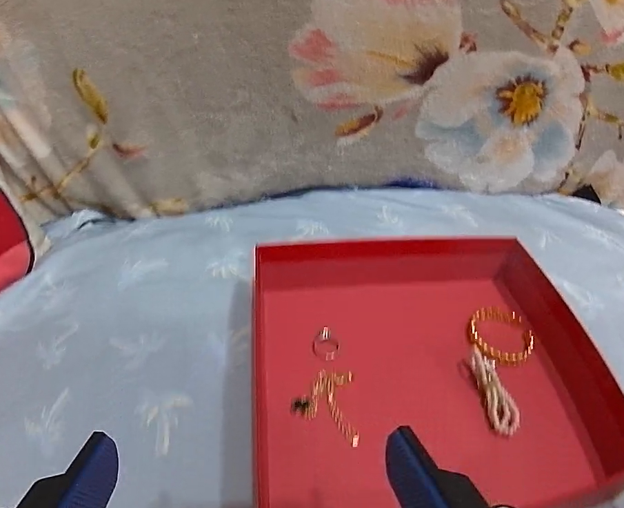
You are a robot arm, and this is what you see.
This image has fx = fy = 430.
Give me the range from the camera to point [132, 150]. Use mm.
447 mm
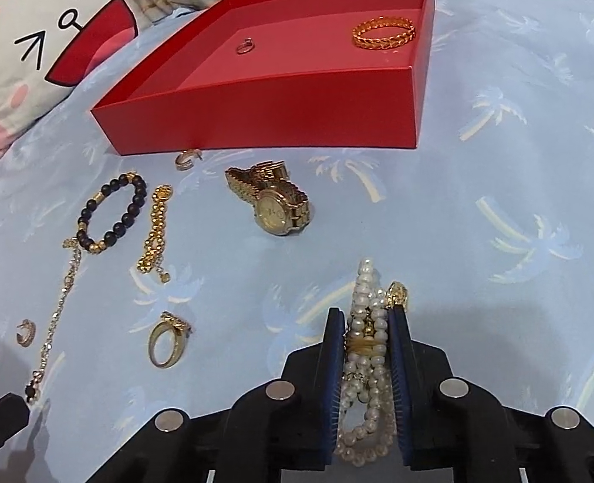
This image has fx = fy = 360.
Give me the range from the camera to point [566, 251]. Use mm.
119 mm
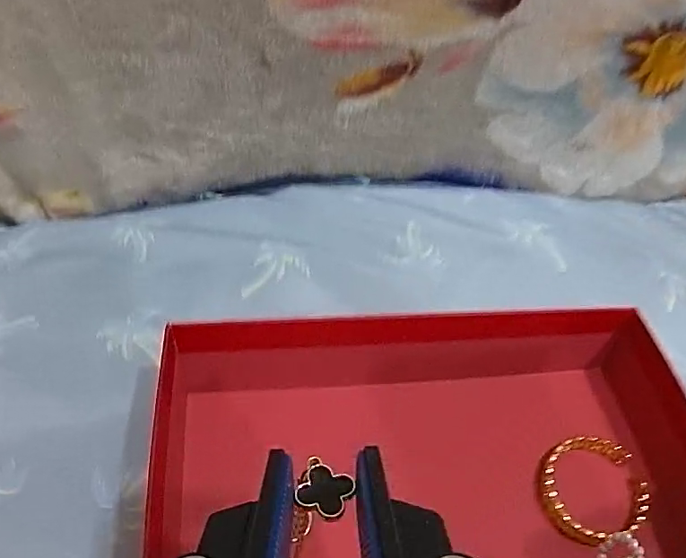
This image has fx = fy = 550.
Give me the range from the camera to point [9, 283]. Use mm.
302 mm
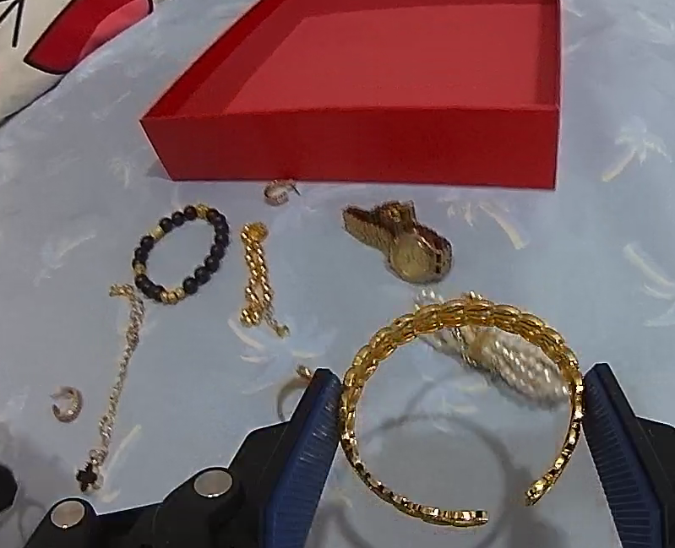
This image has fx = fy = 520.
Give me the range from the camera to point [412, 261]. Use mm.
223 mm
